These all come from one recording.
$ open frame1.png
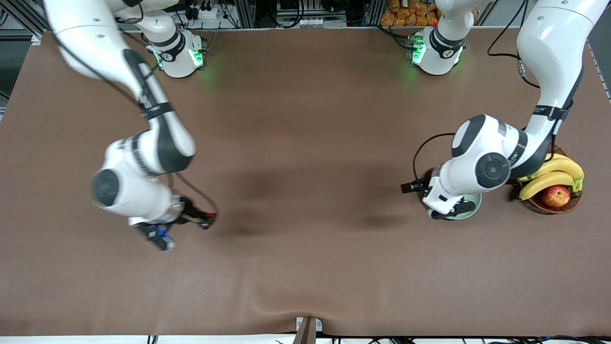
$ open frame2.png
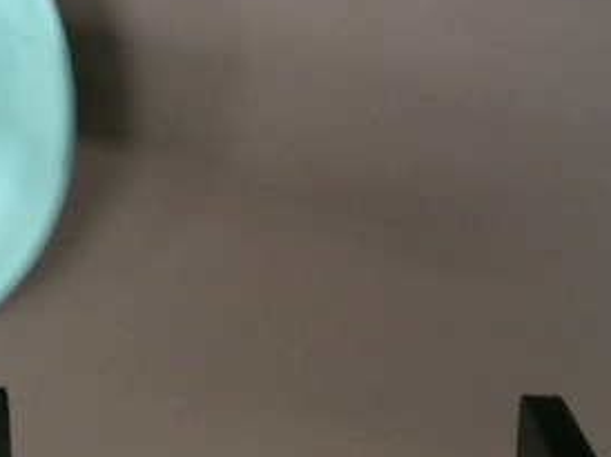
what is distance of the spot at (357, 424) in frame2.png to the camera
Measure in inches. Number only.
13.0
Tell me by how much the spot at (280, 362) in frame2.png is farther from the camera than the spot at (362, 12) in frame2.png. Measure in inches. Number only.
2.4
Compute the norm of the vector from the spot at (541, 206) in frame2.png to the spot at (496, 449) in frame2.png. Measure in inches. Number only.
4.0
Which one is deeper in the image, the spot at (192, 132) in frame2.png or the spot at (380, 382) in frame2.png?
spot at (380, 382) in frame2.png
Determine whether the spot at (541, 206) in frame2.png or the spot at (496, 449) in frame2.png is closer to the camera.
spot at (541, 206) in frame2.png
